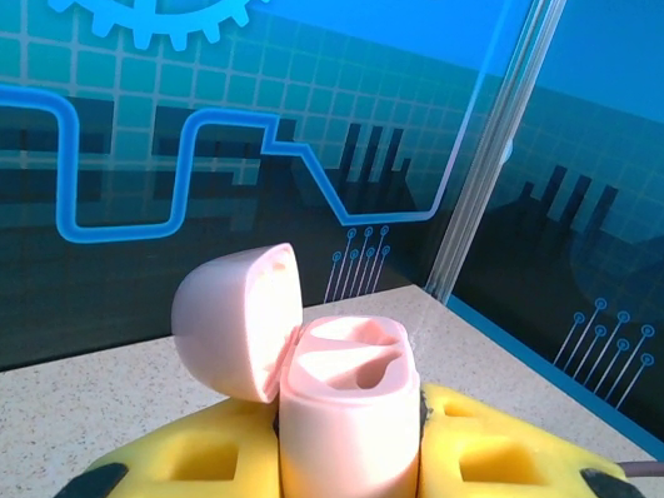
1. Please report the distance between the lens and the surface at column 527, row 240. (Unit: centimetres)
83.3cm.
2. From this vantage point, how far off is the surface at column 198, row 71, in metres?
0.499m.
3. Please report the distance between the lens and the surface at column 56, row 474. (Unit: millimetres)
431mm.
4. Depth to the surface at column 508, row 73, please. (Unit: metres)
0.801m.
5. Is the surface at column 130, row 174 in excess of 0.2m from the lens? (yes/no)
Yes.
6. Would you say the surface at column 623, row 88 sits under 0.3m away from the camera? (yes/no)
No.
